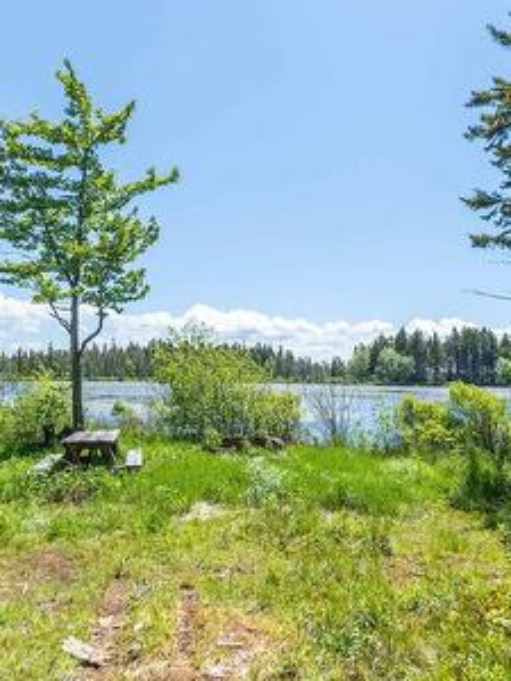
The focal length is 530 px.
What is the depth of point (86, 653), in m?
3.702
